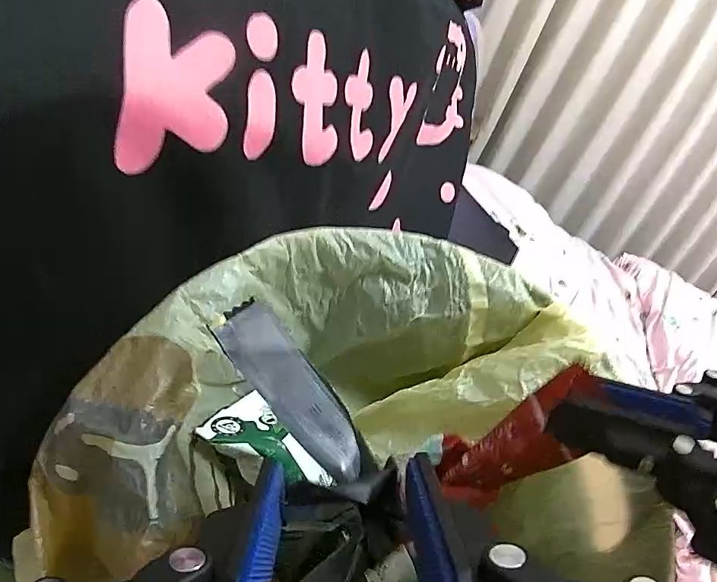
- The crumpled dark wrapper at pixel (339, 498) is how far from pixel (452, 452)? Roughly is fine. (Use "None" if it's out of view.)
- Around 69 mm.
